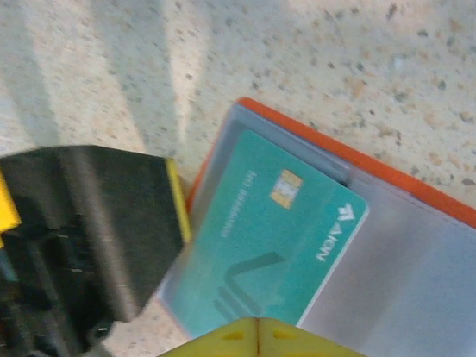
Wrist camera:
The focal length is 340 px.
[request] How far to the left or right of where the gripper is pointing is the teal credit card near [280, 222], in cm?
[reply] 0.8 centimetres right
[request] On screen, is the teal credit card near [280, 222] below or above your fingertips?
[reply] above
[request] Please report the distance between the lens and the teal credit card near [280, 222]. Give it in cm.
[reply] approximately 11.8 centimetres
